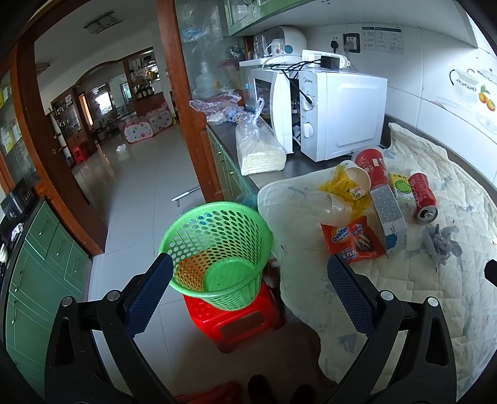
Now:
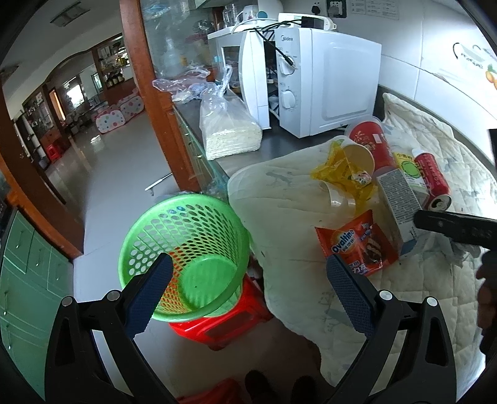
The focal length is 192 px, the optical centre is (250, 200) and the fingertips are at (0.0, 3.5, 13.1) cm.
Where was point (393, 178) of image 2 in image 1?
[382, 192]
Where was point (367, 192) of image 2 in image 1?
[363, 203]
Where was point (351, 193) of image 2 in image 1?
[349, 203]
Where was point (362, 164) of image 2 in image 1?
[360, 182]
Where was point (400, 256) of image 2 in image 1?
[386, 250]
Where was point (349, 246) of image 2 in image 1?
[344, 237]
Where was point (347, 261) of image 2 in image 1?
[341, 247]
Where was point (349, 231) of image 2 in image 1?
[344, 227]
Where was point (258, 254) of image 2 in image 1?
[277, 250]
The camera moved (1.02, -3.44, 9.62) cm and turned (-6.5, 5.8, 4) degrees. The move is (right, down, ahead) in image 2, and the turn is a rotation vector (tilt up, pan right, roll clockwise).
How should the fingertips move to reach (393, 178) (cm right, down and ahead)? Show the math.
Match in image 1: (382, 192)
Lens distortion: significant, but it mostly cancels in the depth
Without the rotation = (382, 192) rotated by (6.5, -5.8, -4) degrees = (355, 163)
Shift in x = 355 - 393 = -38 px
Pixels from centre = 355 - 250 = 105 px
Depth = (focal length * move right - pixels from centre * move ahead) / shift = (192 * 1.02 - 105 * 9.62) / (-38) = (195.84 - 1010.1) / (-38) = -814.26 / (-38) = 21.4 cm
Right of the camera ≈ 20.2 cm
Down from the camera ≈ -3.1 cm
Offset = (right, down, depth) - fingertips = (20.2, -3.1, 21.4) - (0.0, 3.5, 13.1) = (20.2, -6.6, 8.3) cm
If I closed now, would that point be between the fingertips? no
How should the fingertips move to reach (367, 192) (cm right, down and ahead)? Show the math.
Match in image 1: (363, 203)
Lens distortion: too large to triangulate
Depth by eye ≈ 23.3 cm
Right of the camera ≈ 16.5 cm
Down from the camera ≈ -1.1 cm
Offset = (right, down, depth) - fingertips = (16.5, -1.1, 23.3) - (0.0, 3.5, 13.1) = (16.5, -4.6, 10.2) cm
If I closed now, would that point be between the fingertips? no
